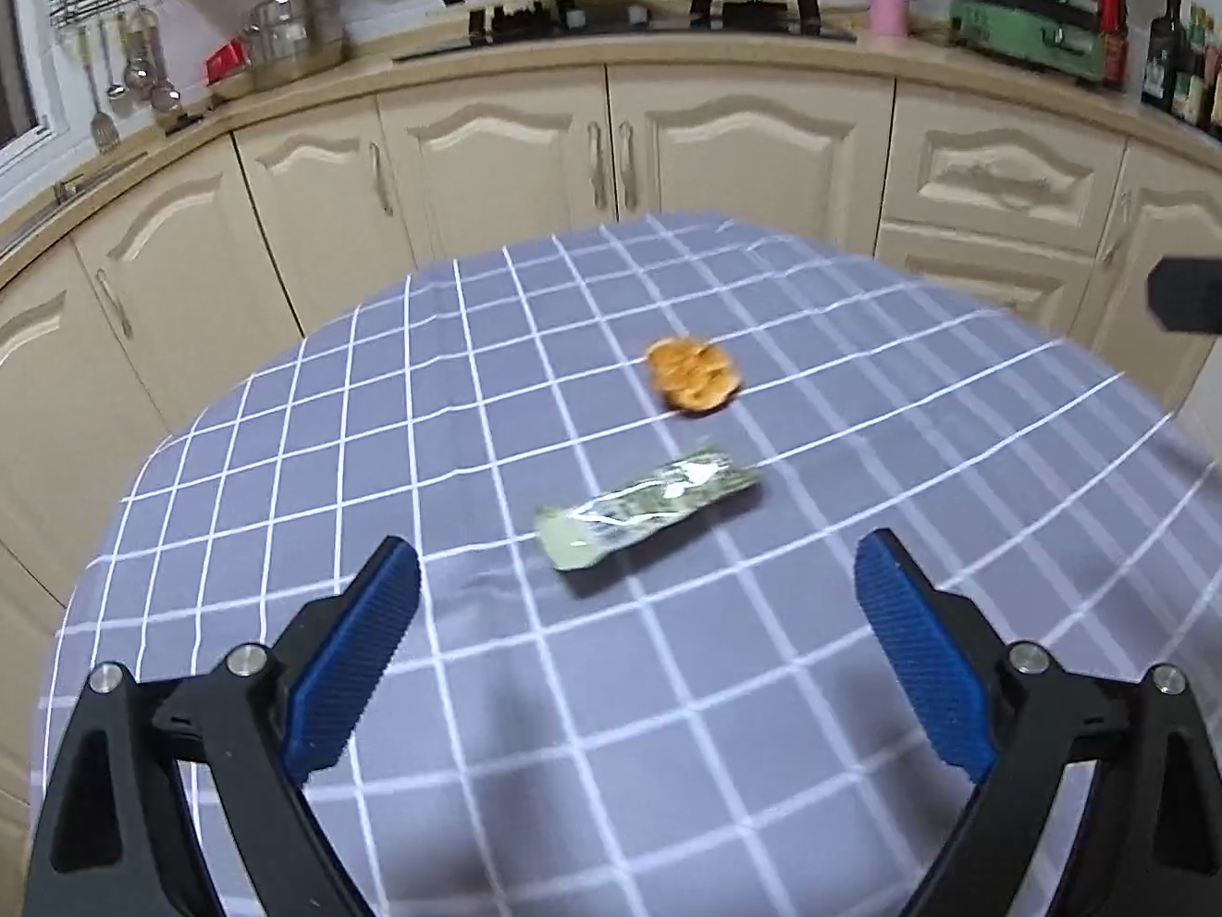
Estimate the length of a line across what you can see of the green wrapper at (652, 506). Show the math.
True span ≈ 8.0 cm
Edge pixels: (541, 548), (756, 469)
Span in pixels = √((756 − 541)² + (548 − 469)²) = 229 px
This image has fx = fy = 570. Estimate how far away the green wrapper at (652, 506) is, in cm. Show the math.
Depth = focal length × true span / span in pixels = 570 × 8.0 / 229 = 19.9 cm
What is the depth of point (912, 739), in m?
0.124
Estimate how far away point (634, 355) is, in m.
0.266
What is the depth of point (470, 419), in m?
0.239
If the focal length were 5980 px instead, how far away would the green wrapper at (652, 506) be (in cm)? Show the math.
Depth = focal length × true span / span in pixels = 5980 × 8.0 / 229 = 208.9 cm
